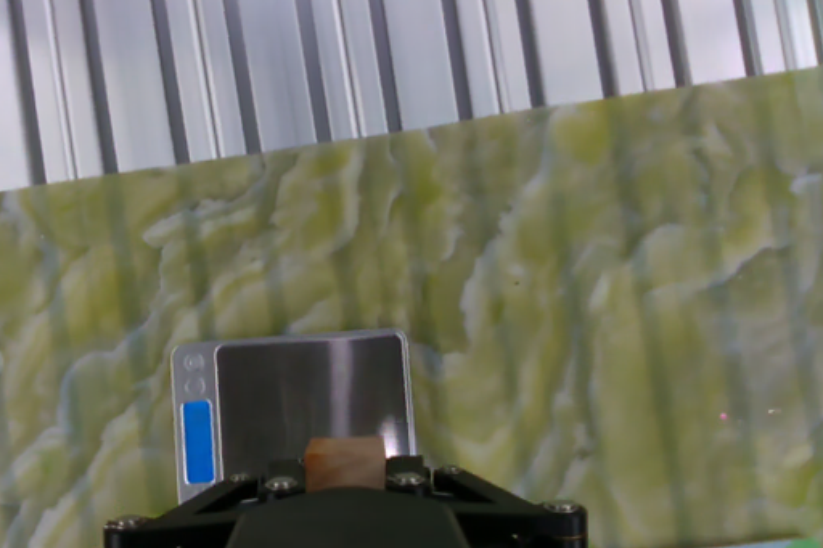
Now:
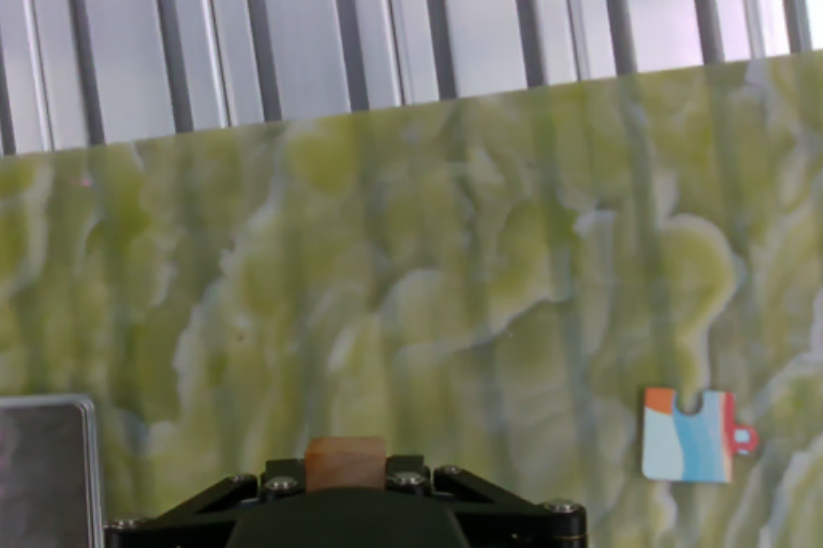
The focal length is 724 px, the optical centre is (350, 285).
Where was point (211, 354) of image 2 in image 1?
[492, 298]
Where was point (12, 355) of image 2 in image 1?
[331, 301]
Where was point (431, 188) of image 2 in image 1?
[671, 159]
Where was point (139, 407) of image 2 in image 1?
[433, 341]
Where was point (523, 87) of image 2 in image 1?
[743, 76]
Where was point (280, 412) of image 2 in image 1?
[551, 344]
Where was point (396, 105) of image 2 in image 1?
[640, 91]
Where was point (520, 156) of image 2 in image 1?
[743, 131]
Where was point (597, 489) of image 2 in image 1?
[813, 403]
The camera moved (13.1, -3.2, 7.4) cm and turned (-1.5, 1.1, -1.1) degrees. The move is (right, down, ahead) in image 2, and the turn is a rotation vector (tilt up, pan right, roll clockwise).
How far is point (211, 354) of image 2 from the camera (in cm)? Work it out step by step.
Same point in image 1: (492, 298)
Lens distortion: small
Without the rotation = (492, 298) rotated by (1.5, -1.1, 1.1) degrees = (478, 282)
Shift in x = 478 - 211 = 267 px
Pixels from centre = 478 - 350 = 128 px
Depth = (focal length * move right - pixels from centre * move ahead) / shift = (724 * 13.1 - 128 * 7.4) / 267 = (9484.4 - 947.2) / 267 = 8537.2 / 267 = 32.0 cm
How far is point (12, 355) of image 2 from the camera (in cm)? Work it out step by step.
Same point in image 1: (331, 301)
Lens distortion: small
Without the rotation = (331, 301) rotated by (1.5, -1.1, 1.1) degrees = (317, 282)
Shift in x = 317 - 12 = 305 px
Pixels from centre = 317 - 350 = -33 px
Depth = (focal length * move right - pixels from centre * move ahead) / shift = (724 * 13.1 - (-33) * 7.4) / 305 = (9484.4 - (-244.2)) / 305 = 9728.6 / 305 = 31.9 cm
